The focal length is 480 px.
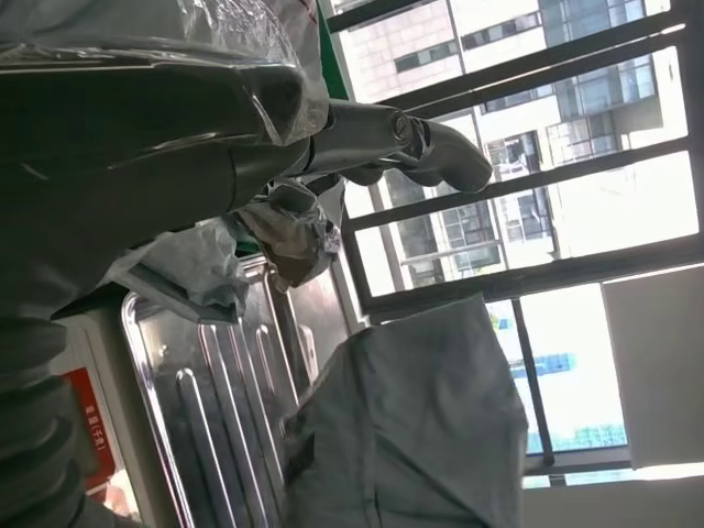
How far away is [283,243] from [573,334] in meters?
2.57

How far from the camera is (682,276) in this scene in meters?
2.13

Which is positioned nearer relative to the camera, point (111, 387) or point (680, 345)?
point (111, 387)

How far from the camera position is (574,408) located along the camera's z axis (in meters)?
2.63

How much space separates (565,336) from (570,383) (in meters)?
0.28

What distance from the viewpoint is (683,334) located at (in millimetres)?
2169

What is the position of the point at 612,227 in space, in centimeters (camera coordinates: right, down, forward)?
(127.1, -18.0, 230.3)

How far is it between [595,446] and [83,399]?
2953 mm

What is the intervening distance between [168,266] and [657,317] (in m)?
2.51

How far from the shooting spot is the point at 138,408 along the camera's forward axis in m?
0.29

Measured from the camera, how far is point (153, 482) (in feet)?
0.95

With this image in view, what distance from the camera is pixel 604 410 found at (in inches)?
100.97

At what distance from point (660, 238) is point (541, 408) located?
3.724ft

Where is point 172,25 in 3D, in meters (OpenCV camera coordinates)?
(-0.088, -0.116, 0.233)

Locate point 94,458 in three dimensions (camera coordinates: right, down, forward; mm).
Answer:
(-142, 107, 261)

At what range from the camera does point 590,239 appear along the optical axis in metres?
2.36

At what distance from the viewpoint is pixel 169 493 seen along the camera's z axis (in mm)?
294

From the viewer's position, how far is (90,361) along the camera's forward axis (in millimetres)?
269

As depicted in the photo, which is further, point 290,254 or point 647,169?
point 647,169

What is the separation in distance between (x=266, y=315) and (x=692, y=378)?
2435mm
